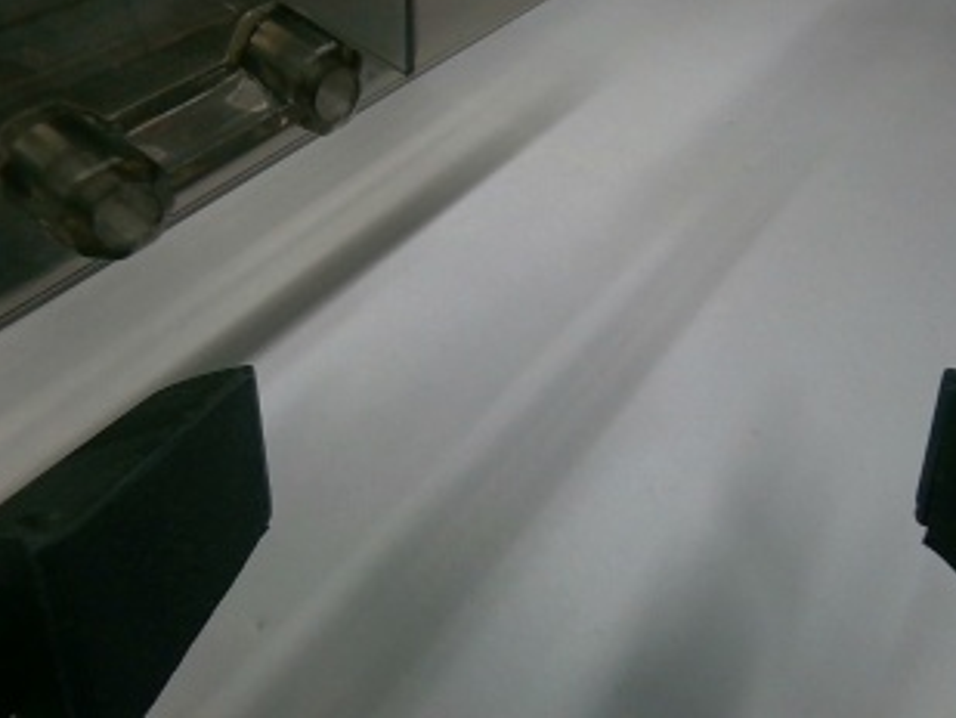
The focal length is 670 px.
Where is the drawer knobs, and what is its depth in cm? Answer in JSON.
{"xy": [85, 177], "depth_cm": 5.7}
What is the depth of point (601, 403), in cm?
14.7
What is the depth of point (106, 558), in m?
0.061
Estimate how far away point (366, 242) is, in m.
0.172
